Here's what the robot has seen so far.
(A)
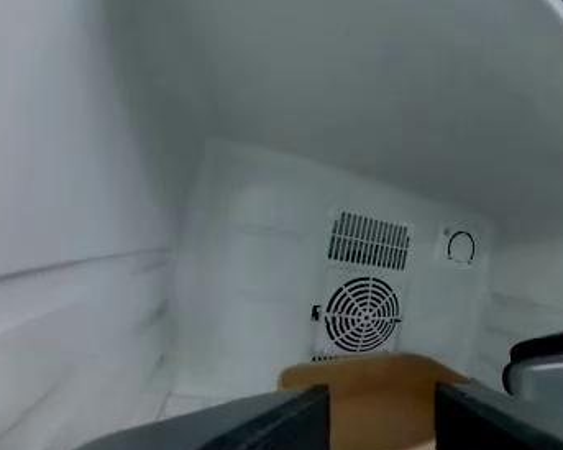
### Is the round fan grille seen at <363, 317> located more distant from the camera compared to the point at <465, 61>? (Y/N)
Y

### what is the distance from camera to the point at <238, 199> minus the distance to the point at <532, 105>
16.2 centimetres

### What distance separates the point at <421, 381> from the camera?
13.7 centimetres

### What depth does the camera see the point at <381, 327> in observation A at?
22.2 centimetres

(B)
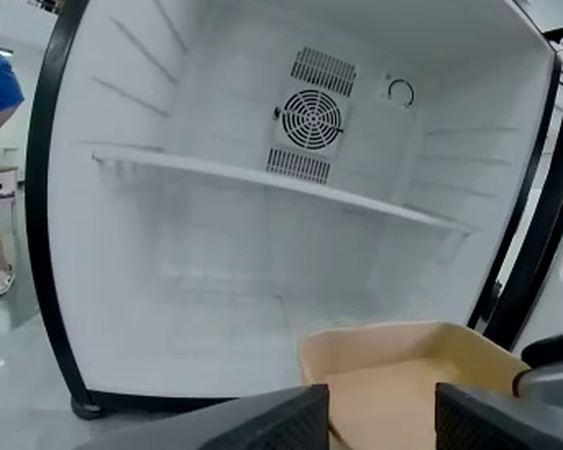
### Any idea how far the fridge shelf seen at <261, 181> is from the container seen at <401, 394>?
17.5 centimetres

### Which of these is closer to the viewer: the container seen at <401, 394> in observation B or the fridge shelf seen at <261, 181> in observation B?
the container

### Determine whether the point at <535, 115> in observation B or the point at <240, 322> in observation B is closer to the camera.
the point at <535, 115> in observation B

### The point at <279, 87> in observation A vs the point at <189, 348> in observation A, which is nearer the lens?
the point at <279, 87> in observation A

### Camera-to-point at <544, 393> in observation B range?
5.7 centimetres

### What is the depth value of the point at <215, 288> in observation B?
35.6 centimetres

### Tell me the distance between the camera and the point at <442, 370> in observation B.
13.1 centimetres

